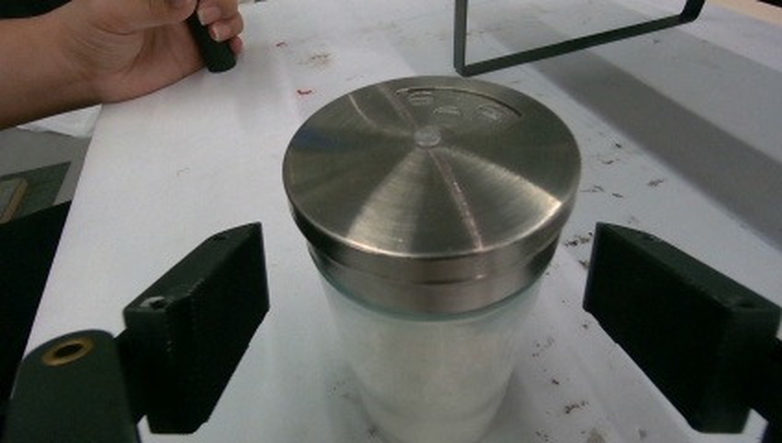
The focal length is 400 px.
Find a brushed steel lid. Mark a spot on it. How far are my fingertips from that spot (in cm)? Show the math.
Where the fingertips would meet: at (422, 251), depth ≈ 11.2 cm
Brushed steel lid: at (432, 163), depth ≈ 6.3 cm
Forward = object depth - fingertip depth = 6.3 - 11.2 = -4.9 cm
Right of the fingertips ≈ -0.2 cm
Down from the fingertips ≈ -1.7 cm
Distance = sqrt(forward^2 + right^2 + down^2) = sqrt((-4.9)^2 + (-0.2)^2 + (-1.7)^2) = 5.2 cm
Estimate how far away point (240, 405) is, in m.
0.14
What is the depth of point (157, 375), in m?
0.07
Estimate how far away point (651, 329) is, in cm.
7.9
